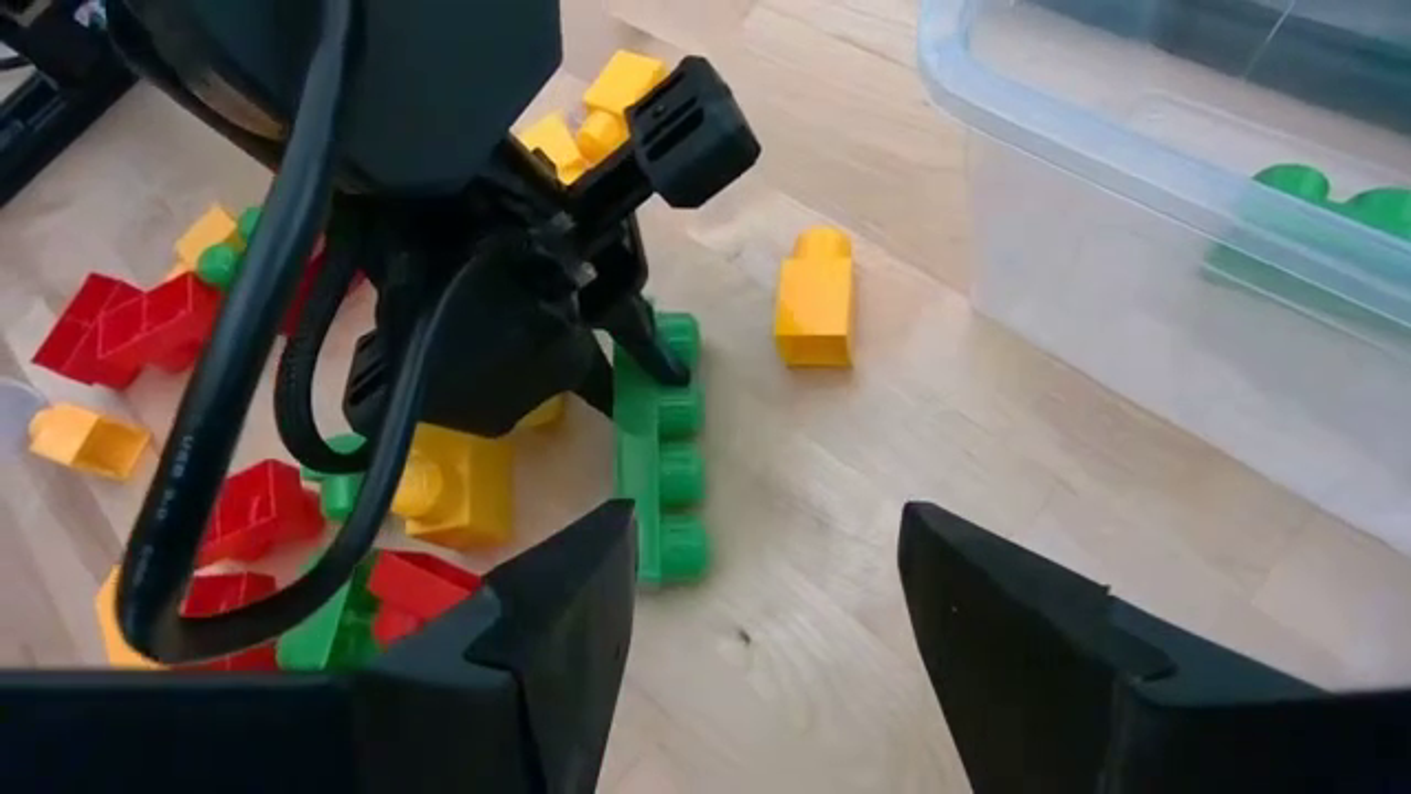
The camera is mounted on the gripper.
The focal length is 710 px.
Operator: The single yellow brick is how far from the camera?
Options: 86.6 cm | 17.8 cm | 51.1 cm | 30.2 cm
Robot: 30.2 cm
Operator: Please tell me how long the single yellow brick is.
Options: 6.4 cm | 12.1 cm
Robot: 6.4 cm
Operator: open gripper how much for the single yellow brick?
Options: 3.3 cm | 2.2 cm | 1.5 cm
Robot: 3.3 cm
